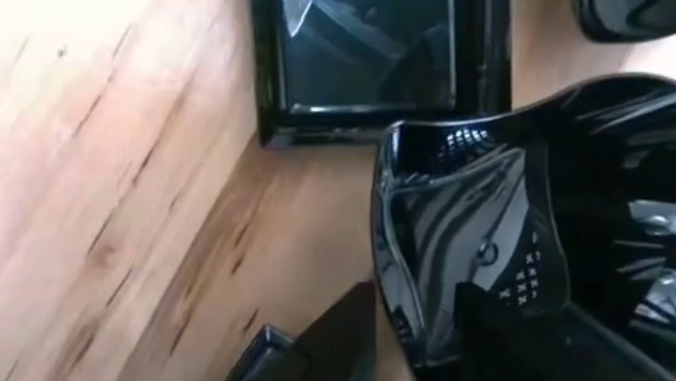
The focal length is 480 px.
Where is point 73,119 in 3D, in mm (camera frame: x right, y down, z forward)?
(-55, -15, 105)

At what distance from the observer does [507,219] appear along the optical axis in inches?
4.26

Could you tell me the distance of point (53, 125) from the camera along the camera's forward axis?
104 mm

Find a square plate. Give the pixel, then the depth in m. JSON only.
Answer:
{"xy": [360, 43], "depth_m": 0.113}

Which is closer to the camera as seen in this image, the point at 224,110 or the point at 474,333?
the point at 474,333

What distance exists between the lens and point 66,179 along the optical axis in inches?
4.16

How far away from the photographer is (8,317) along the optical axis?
10.5cm

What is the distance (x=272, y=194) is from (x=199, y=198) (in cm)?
1.7

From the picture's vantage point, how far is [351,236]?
12.4 cm

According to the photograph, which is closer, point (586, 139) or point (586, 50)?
point (586, 139)

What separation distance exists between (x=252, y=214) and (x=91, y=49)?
48 millimetres

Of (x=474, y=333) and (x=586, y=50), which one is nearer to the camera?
(x=474, y=333)

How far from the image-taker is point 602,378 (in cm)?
5.8

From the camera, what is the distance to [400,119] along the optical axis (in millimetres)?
117

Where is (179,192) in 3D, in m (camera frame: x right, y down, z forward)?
(-0.036, 0.001, 0.112)

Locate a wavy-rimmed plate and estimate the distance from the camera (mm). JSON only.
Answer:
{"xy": [558, 219], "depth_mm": 111}

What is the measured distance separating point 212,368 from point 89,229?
0.043m

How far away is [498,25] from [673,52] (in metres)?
0.078

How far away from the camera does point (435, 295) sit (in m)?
0.097
